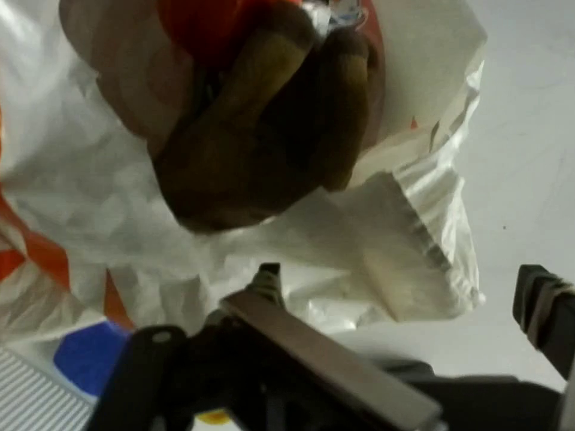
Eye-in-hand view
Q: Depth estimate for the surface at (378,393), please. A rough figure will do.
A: That's 3 inches.
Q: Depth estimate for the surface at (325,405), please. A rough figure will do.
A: That's 3 inches.
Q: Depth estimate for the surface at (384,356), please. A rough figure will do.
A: That's 14 inches.
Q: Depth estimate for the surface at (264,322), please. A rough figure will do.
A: That's 4 inches.
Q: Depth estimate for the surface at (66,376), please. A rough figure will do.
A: That's 14 inches.
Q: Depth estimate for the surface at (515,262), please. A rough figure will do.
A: That's 13 inches.
